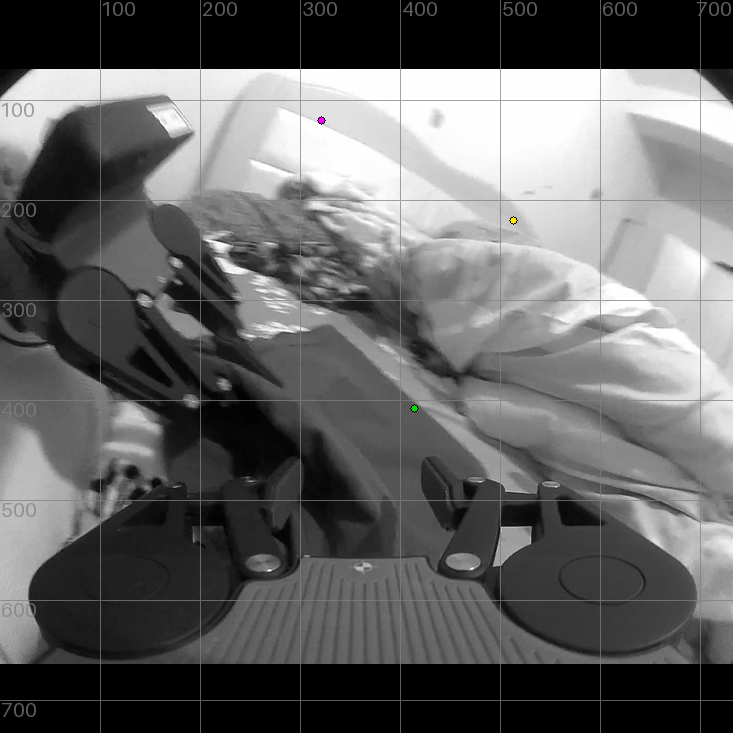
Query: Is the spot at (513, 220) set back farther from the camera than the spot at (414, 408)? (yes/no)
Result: Yes
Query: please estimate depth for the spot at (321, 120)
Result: 839mm
